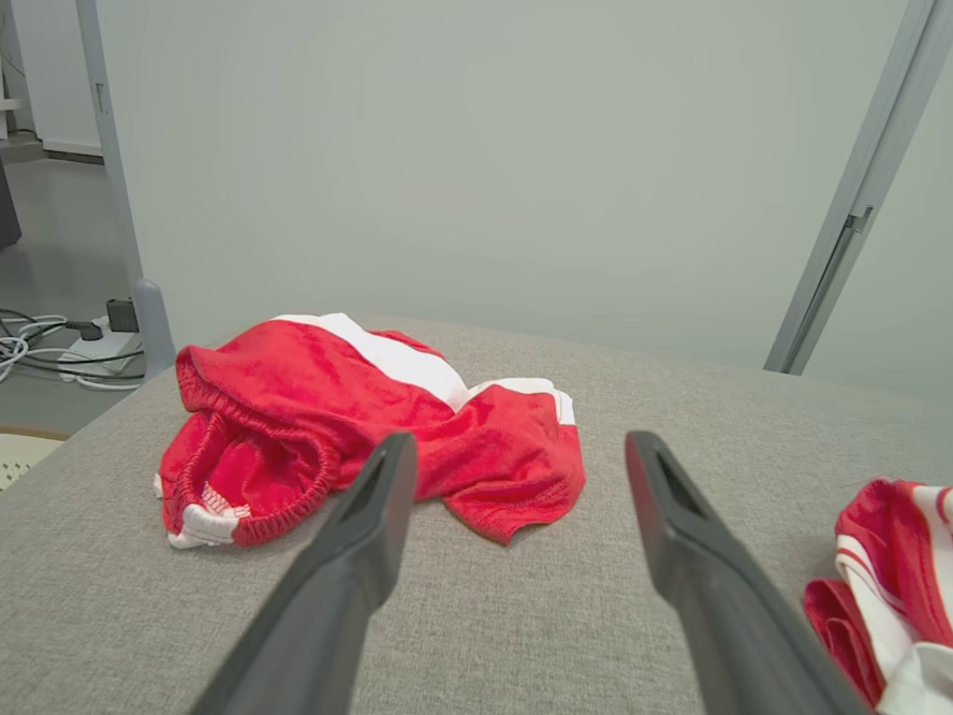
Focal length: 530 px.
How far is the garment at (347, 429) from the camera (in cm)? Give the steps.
Real span ≈ 21.6 cm
Opposite edges: (181, 431), (576, 427)
Span in pixels = √((576 − 181)² + (431 − 427)²) = 395 px
Distance = focal length × real span ÷ span in pixels = 530 × 21.6 ÷ 395 = 29.0 cm
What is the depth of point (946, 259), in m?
0.72
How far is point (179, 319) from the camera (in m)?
0.85
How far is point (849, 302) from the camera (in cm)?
76.7
